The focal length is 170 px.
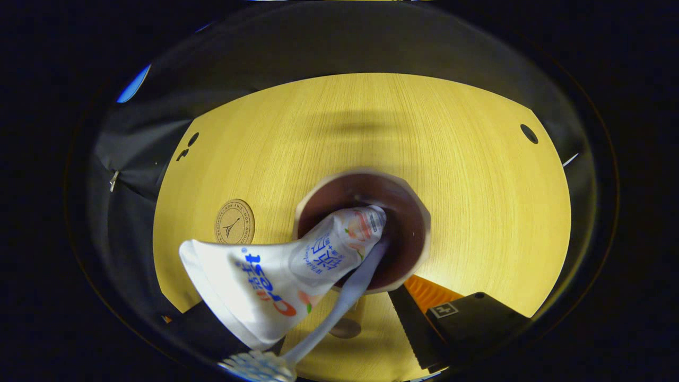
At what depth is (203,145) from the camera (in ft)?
1.000

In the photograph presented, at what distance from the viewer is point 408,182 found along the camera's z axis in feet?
0.606

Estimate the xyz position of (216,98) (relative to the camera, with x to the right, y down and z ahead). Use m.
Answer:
(-0.350, -0.311, 0.304)

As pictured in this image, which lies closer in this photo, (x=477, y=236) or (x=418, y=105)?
(x=477, y=236)

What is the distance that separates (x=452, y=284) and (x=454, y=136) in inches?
8.56

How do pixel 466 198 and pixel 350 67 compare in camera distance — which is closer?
pixel 466 198

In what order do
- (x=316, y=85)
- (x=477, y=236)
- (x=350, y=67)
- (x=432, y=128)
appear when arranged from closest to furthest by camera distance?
(x=477, y=236) < (x=432, y=128) < (x=350, y=67) < (x=316, y=85)

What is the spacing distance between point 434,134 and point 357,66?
21.5cm

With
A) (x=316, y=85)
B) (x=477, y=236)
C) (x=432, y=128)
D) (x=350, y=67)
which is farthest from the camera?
(x=316, y=85)

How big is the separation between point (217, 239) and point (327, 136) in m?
0.249

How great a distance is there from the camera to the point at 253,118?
28.2 centimetres

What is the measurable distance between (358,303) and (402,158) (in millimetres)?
200

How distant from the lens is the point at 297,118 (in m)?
0.252

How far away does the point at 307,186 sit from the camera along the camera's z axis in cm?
20.9

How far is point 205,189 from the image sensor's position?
0.253 metres

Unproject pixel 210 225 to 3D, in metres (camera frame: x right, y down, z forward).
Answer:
(-0.221, 0.058, 0.226)

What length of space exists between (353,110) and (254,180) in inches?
7.58

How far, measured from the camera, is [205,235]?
0.222 m

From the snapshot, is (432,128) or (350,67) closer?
(432,128)

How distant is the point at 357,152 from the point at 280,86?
290 mm

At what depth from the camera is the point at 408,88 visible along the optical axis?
228 mm

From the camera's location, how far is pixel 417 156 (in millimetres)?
191

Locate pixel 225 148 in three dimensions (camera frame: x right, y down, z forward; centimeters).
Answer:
(-22.8, -10.6, 27.3)
